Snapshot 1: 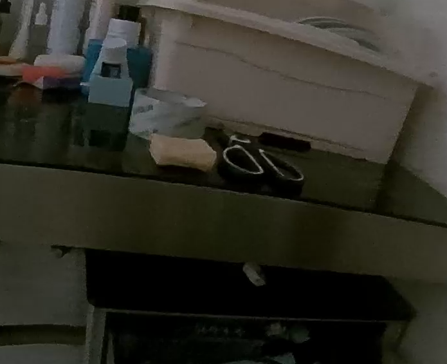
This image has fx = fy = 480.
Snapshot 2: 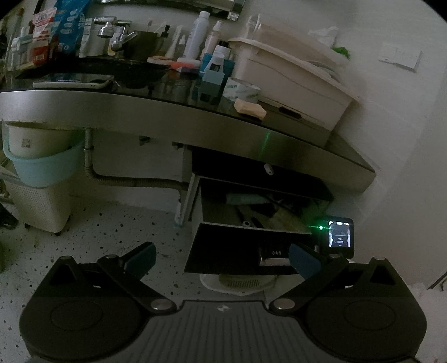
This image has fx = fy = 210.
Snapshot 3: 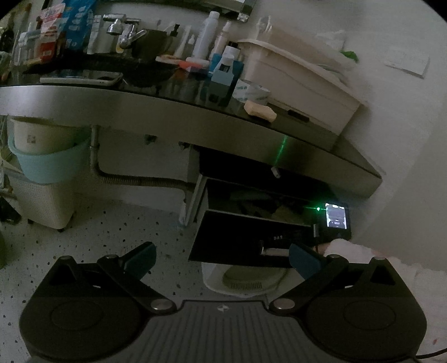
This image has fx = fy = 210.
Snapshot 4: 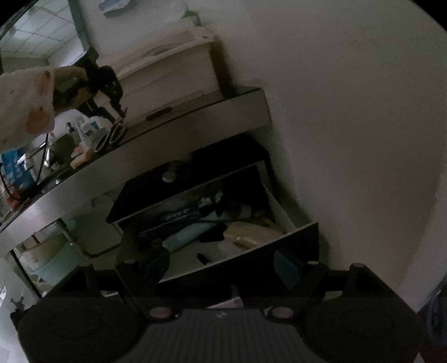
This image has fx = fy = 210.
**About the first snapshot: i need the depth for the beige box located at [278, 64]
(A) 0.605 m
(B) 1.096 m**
A

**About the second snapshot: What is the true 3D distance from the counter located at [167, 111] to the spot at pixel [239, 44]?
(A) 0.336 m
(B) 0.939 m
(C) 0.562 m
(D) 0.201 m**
A

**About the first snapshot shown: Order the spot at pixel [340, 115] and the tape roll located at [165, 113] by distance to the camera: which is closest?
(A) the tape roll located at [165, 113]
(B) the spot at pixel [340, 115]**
A

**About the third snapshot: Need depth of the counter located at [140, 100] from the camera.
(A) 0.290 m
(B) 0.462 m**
A

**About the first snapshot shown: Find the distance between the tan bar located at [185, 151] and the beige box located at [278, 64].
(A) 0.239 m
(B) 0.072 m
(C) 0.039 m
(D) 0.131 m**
A

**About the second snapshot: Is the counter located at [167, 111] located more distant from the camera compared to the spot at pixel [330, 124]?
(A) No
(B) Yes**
A

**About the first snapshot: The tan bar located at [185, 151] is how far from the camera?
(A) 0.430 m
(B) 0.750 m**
A

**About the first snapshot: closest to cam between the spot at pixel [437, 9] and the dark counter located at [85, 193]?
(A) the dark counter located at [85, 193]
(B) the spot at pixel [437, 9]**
A

